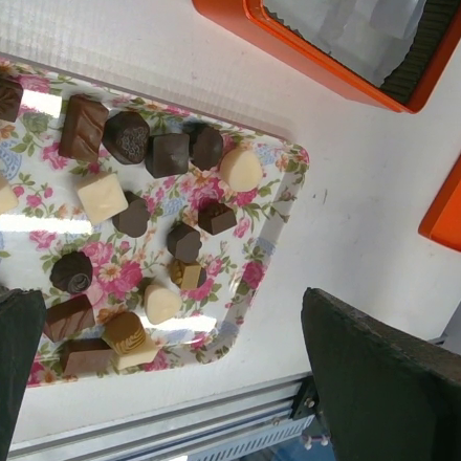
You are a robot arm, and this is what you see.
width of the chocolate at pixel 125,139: 1 inch
